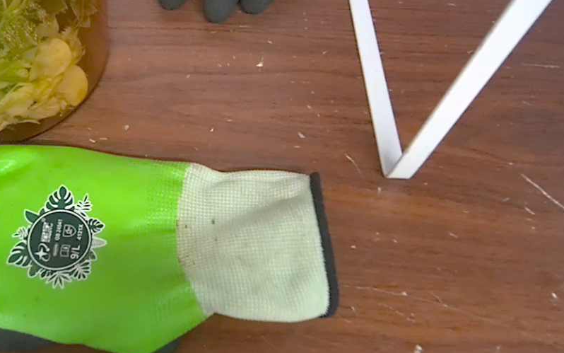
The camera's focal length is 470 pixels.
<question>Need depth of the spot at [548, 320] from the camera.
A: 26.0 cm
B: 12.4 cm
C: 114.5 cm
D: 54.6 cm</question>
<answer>A</answer>
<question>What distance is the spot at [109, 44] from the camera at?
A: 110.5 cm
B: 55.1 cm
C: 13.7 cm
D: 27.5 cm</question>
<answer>D</answer>
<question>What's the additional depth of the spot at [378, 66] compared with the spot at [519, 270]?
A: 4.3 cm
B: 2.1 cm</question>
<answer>A</answer>
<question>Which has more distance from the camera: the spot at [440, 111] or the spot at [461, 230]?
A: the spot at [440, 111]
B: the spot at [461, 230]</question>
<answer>B</answer>
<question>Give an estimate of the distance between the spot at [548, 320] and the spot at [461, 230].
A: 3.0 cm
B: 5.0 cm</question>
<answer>B</answer>
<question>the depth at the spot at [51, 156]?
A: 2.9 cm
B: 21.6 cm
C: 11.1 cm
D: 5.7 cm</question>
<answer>B</answer>
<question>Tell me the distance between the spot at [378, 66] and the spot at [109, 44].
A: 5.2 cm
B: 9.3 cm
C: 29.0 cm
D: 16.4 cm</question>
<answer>D</answer>
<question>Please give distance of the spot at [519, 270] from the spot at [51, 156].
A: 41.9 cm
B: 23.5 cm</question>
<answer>B</answer>
